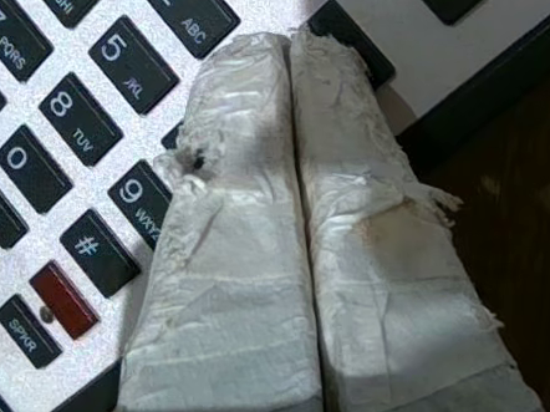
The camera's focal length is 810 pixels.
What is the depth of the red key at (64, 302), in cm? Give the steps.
Actual span ≈ 1.4 cm
Endpoints: (40, 270), (86, 330)
Span in the image = √((86 - 40)² + (330 - 270)²) = 76 px
Distance = focal length × actual span / span in the image = 810 × 1.4 / 76 = 14.9 cm
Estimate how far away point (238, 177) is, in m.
0.087
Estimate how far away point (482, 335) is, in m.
0.072
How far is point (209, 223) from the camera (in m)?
0.082
